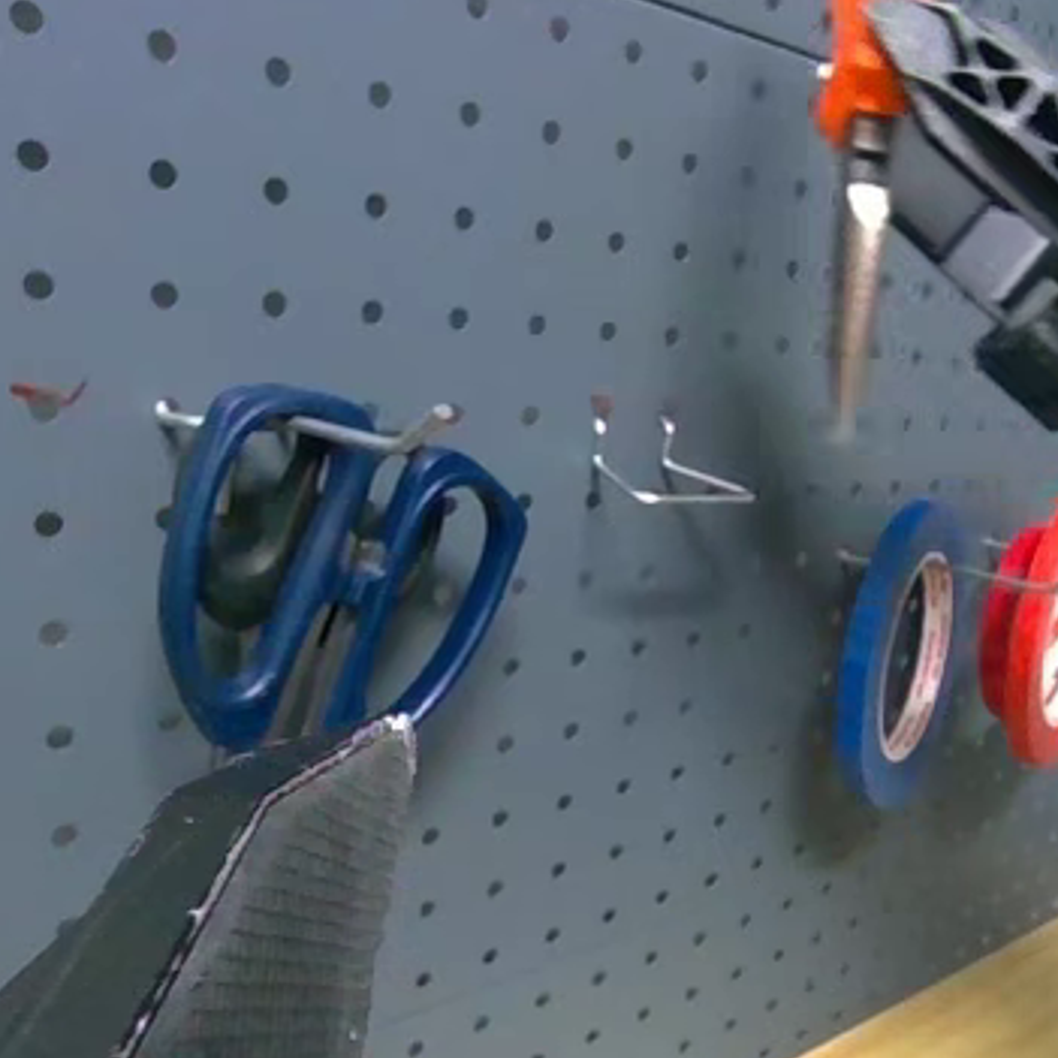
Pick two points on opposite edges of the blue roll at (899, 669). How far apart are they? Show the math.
Physical size ≈ 10.9 cm
Endpoints: (862, 792), (949, 510)
Size in pixels = √((949 − 862)² + (792 − 510)²) = 295 px
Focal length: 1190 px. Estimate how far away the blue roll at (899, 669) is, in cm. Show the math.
Depth = focal length × physical size / size in pixels = 1190 × 10.9 / 295 = 44.0 cm
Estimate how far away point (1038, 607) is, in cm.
46.7
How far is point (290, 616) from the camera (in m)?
0.256
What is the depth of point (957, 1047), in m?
0.546
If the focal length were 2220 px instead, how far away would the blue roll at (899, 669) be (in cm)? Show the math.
Depth = focal length × physical size / size in pixels = 2220 × 10.9 / 295 = 82.0 cm
